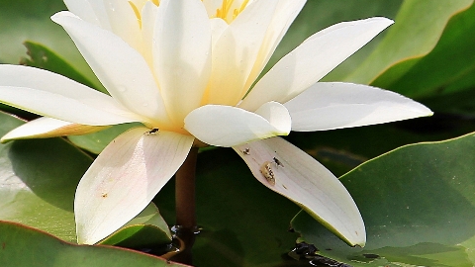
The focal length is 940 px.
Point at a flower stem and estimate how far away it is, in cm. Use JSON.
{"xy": [186, 208], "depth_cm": 24.4}
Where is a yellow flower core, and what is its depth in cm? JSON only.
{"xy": [218, 13], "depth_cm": 24.3}
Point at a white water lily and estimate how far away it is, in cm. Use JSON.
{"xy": [192, 76], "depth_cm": 22.2}
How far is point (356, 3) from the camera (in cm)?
33.1
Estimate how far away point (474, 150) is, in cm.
23.8
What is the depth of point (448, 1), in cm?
28.8
